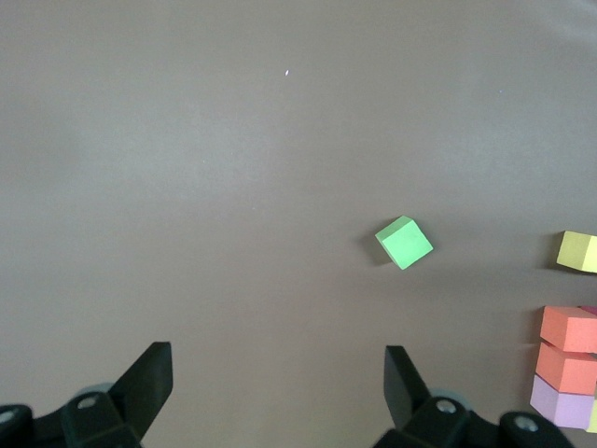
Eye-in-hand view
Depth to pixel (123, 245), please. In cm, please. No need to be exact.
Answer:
65 cm.
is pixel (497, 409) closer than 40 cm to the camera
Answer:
No.
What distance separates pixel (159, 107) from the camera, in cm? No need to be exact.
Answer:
62 cm.
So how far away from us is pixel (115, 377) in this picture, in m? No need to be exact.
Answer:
0.68 m.
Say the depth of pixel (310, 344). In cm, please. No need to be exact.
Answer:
66 cm.
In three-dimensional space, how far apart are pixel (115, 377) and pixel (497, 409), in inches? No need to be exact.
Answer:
29 in.
